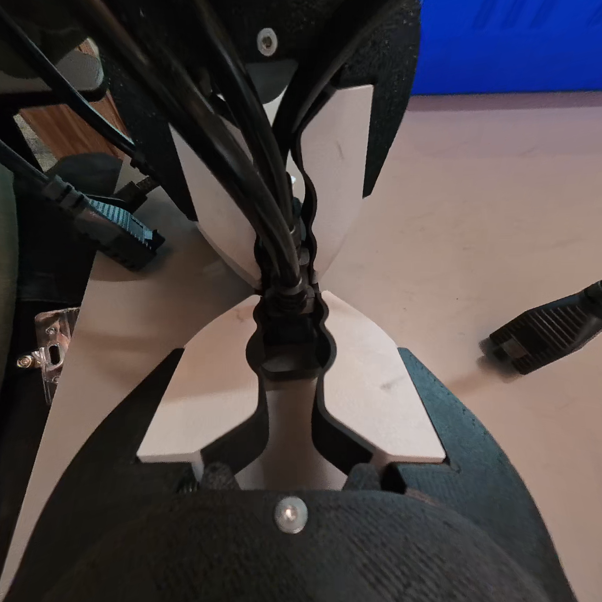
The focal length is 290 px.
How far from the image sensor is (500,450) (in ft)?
0.21

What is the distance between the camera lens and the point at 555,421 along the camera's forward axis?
6.33 inches

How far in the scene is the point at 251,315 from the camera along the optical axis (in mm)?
108

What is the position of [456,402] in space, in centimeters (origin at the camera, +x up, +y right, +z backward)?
(-2.7, 4.1, -7.5)

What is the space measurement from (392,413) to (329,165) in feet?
0.30

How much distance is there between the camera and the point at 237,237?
0.13 meters

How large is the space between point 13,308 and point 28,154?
12.90 inches

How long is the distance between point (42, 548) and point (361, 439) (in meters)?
0.06

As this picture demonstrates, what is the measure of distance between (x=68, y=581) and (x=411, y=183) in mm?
278

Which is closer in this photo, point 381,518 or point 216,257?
point 381,518

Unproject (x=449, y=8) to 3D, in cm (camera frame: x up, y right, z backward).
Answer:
(22.4, 11.3, -23.6)

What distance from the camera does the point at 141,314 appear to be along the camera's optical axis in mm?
185

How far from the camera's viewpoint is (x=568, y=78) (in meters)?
0.29

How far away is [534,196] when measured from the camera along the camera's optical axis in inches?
9.46

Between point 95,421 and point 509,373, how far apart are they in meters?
0.24

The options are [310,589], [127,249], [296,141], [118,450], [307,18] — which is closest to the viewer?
[310,589]

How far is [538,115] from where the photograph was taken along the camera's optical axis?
288mm

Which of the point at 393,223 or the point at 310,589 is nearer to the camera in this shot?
the point at 310,589

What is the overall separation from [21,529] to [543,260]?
0.35 m

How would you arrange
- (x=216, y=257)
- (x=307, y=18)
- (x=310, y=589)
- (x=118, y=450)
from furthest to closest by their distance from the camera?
(x=216, y=257) > (x=307, y=18) > (x=118, y=450) > (x=310, y=589)

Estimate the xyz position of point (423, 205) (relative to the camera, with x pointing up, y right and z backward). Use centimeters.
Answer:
(7.5, 9.6, -23.4)

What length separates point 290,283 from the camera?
10.7 cm

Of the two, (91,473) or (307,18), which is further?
(307,18)
